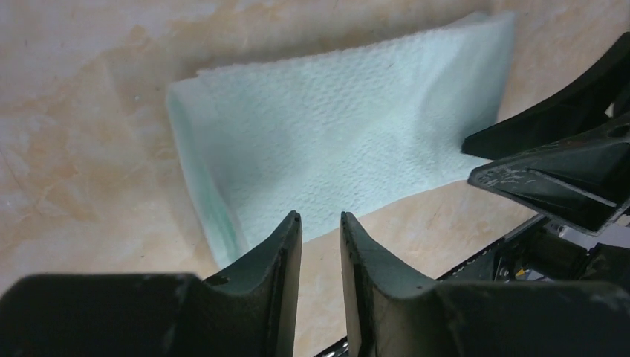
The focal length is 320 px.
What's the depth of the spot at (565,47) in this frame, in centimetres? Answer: ~34.5 cm
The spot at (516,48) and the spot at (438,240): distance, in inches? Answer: ~7.8 in
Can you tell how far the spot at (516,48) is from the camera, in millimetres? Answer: ~292 mm
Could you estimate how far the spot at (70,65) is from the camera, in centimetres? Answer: ~12.2 cm
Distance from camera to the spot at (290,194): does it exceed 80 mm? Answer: Yes
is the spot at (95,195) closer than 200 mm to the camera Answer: Yes
